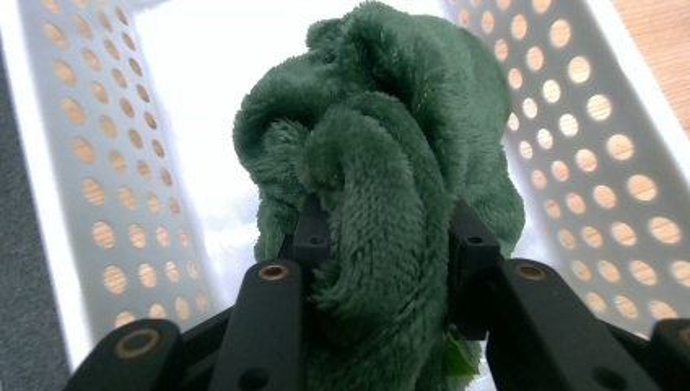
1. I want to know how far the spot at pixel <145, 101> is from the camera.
About 0.162 meters
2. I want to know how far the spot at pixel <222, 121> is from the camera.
About 0.174 meters
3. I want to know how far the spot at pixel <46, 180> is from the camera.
About 0.094 meters
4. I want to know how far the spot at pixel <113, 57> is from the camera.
About 0.147 meters
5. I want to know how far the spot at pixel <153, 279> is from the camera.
About 0.122 meters
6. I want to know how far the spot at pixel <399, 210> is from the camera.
About 0.071 meters
